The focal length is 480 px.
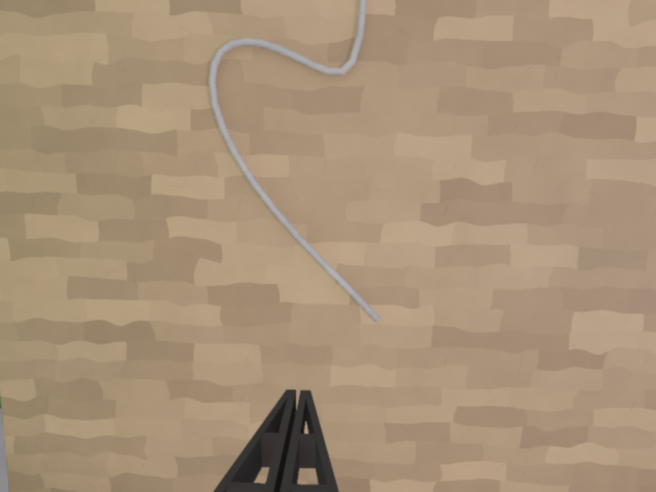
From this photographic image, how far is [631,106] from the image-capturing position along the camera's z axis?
367 mm

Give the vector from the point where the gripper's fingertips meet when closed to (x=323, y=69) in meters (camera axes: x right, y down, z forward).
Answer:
(0.004, -0.170, 0.240)

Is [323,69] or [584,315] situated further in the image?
[584,315]

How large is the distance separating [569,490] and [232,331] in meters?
0.319

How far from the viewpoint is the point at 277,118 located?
1.216ft

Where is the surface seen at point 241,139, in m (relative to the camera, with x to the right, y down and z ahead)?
(-0.067, -0.082, 0.373)

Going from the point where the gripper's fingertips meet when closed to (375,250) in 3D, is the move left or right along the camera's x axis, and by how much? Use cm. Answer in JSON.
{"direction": "right", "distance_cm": 4.5}

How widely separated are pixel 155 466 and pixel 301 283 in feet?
0.677

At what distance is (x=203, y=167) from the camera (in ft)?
1.236

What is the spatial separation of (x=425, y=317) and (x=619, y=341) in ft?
0.525

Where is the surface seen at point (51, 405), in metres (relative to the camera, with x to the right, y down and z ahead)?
(-0.234, 0.135, 0.408)

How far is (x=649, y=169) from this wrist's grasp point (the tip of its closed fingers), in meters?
0.374

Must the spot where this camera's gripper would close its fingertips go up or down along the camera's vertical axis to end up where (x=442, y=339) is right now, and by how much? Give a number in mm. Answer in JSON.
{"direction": "down", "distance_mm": 39}

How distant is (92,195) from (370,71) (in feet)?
0.778

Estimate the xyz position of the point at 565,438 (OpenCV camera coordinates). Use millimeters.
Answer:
(201, 162, 408)

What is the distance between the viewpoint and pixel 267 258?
15.24 inches

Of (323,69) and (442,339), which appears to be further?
(442,339)

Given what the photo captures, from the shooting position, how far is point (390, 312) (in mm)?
393

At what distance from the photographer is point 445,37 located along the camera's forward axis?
361mm

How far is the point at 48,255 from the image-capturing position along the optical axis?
389 millimetres

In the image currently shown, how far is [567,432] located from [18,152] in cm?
50.0

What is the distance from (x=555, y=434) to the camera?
40.7cm

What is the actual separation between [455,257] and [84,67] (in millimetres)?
322

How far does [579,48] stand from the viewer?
36.1 centimetres
